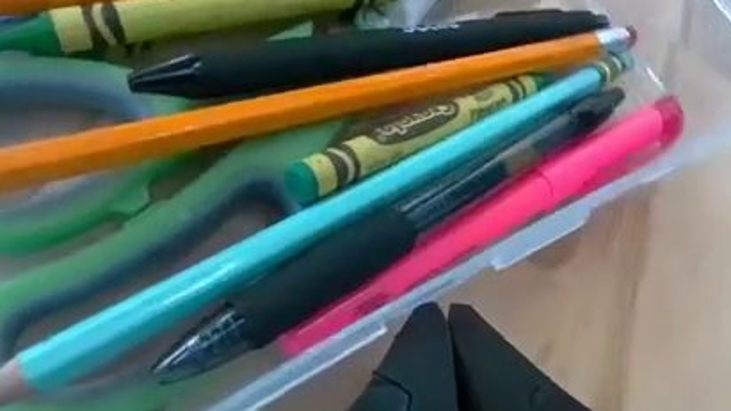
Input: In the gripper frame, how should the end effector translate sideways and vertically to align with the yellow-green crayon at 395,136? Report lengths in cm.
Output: 1.2 left / 3.1 up
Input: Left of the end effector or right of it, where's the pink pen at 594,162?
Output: right
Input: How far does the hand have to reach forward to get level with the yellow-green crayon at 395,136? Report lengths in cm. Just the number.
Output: 3.9
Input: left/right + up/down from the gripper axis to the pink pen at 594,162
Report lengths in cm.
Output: 4.1 right / 2.1 up
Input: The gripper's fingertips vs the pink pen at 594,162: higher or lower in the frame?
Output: lower
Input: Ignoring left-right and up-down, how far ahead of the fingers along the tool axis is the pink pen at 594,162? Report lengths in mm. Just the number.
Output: 56
